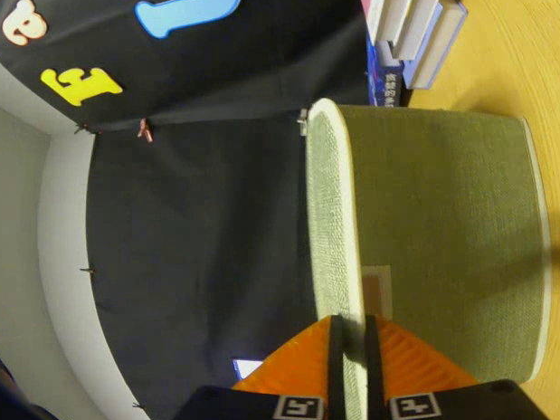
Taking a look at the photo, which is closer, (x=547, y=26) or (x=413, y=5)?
(x=547, y=26)

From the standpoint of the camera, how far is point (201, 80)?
950 millimetres

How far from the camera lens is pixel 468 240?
15.6 centimetres

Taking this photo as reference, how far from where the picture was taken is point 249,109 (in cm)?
108.7

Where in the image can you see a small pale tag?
[378,291]

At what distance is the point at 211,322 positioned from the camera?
1.006 meters

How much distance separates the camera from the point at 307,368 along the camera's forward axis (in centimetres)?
9.4

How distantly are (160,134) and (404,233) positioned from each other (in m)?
1.278

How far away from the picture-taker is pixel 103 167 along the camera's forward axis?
1280mm

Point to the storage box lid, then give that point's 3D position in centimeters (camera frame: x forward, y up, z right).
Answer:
(449,238), at (15.6, -2.1, 10.0)

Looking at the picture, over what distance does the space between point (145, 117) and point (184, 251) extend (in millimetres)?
714

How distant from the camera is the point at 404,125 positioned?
16.3 cm

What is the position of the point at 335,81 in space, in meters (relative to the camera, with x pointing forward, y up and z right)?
(0.921, 0.504, 0.168)

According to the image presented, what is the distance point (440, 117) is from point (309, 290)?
884mm

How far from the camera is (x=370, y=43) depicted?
0.413 metres

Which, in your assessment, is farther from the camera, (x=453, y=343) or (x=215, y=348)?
(x=215, y=348)

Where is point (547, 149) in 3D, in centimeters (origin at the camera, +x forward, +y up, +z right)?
(15.0, 5.1, 19.5)

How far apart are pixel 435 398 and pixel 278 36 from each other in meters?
0.904

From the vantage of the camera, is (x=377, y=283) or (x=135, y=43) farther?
(x=135, y=43)
